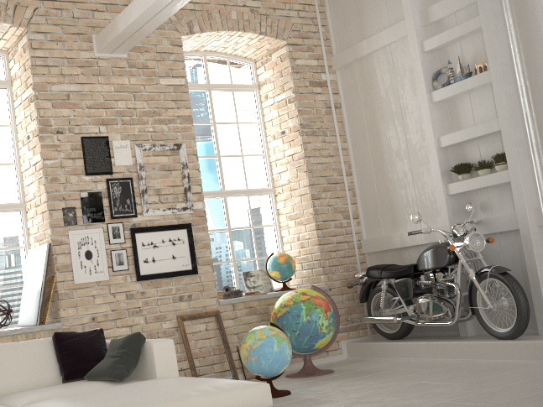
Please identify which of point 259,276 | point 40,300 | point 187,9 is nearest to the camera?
point 40,300

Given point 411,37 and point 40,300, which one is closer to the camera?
point 40,300

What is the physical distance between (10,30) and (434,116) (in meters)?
4.39

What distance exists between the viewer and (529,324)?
753 cm

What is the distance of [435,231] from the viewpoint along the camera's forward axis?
7604 millimetres

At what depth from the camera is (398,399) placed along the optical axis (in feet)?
18.7

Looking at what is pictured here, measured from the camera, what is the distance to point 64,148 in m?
7.08

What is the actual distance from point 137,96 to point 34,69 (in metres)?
1.12

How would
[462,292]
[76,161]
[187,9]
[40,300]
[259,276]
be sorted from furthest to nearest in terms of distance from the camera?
[259,276], [187,9], [462,292], [76,161], [40,300]

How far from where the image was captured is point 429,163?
8.36m

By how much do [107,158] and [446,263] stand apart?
11.3 ft

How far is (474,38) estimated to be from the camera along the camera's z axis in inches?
308

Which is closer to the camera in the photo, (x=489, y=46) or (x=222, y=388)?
(x=222, y=388)

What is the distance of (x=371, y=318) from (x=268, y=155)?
2.37 m

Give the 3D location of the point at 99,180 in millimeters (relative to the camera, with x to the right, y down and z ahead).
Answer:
(-1691, -228, 7251)

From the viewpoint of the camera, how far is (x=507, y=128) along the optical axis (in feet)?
24.3

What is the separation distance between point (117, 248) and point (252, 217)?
227cm

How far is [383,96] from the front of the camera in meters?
8.82

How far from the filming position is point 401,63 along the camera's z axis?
8.58m

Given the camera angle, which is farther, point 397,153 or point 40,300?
point 397,153

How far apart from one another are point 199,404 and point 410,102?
213 inches

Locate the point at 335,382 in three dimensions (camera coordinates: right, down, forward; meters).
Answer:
(0.56, 1.61, 6.93)

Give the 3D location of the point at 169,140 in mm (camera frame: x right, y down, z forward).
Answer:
(-1062, -663, 7822)
